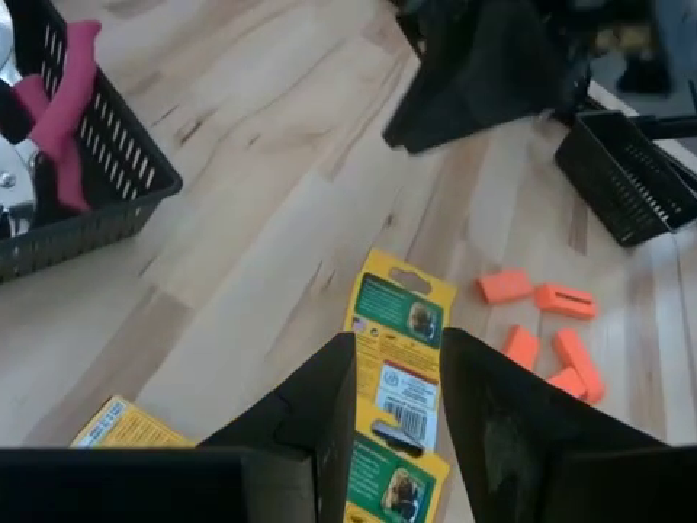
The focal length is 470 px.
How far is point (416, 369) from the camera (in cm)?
29.4
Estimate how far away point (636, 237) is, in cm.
47.5
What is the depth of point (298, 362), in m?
0.27
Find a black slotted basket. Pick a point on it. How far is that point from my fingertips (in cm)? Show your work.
Where the fingertips would meet: pixel (404, 348), depth: about 11.0 cm
Black slotted basket: pixel (629, 186), depth: about 46.8 cm
Forward = object depth - fingertip depth = 46.8 - 11.0 = 35.8 cm
Right of the fingertips: about 25.9 cm
Down from the fingertips: about -9.9 cm
Total distance = sqrt(forward^2 + right^2 + down^2) = sqrt(35.8^2 + 25.9^2 + (-9.9)^2) = 45.3 cm
